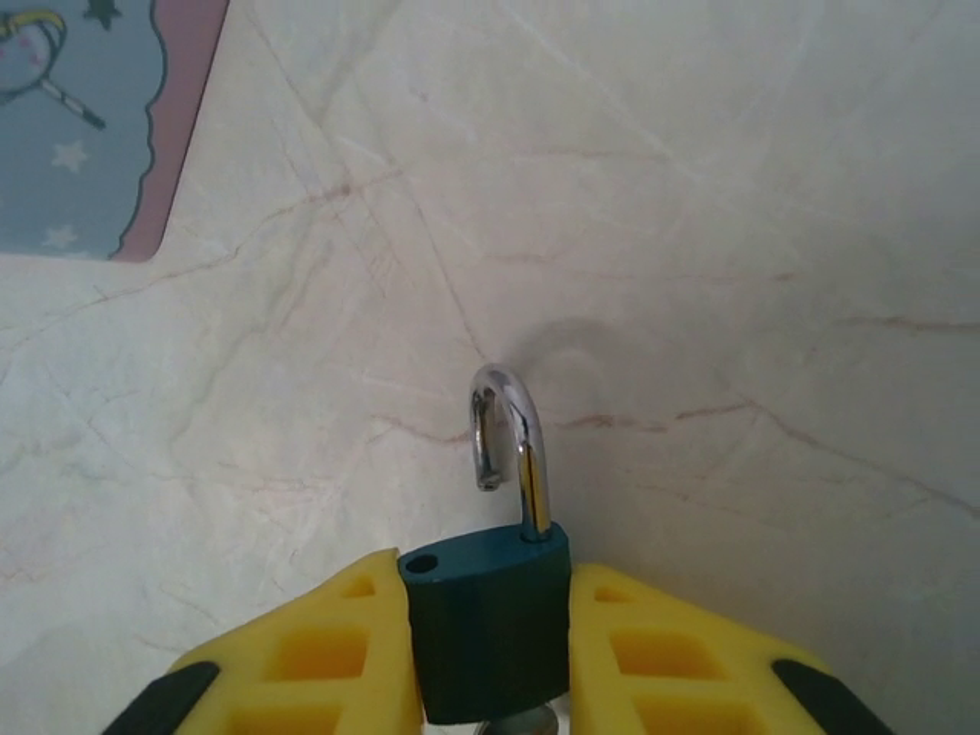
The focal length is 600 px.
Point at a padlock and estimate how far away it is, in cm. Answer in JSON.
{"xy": [487, 590], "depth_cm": 8.0}
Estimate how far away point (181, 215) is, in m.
0.147
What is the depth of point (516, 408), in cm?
9.0
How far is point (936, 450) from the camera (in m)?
0.071
